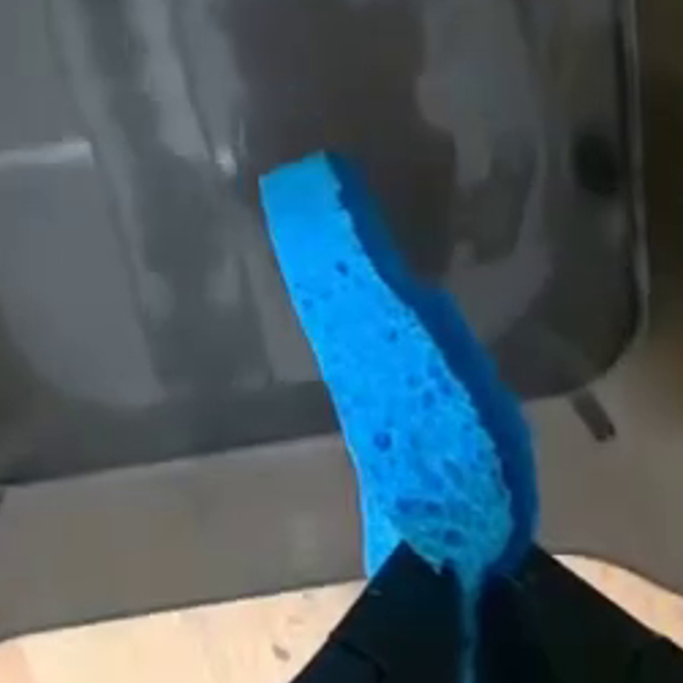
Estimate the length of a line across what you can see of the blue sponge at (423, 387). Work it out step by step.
Real span ≈ 1.9 cm
Edge pixels: (338, 413), (494, 367)
Apparent span = √((494 - 338)² + (413 - 367)²) = 163 px
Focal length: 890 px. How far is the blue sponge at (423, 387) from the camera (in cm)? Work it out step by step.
Depth = focal length × real span / apparent span = 890 × 1.9 / 163 = 10.4 cm
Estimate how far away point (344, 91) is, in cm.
18.8
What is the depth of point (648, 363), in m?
0.161
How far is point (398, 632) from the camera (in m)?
0.076
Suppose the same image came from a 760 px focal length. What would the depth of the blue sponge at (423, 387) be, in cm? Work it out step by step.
Depth = focal length × real span / apparent span = 760 × 1.9 / 163 = 8.9 cm
